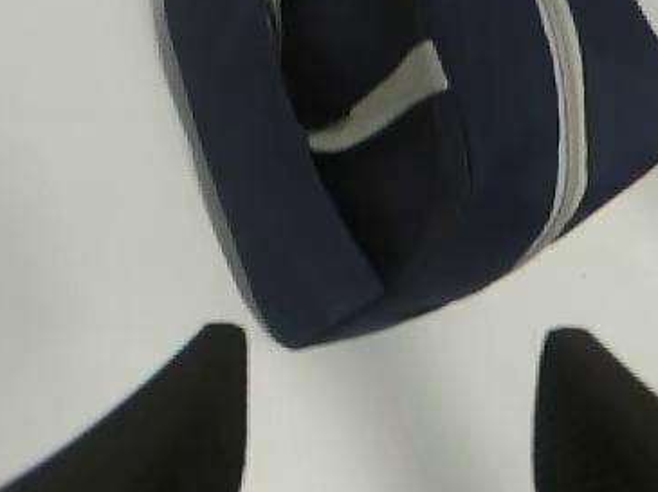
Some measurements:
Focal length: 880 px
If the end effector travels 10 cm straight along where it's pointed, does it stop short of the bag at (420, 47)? Yep
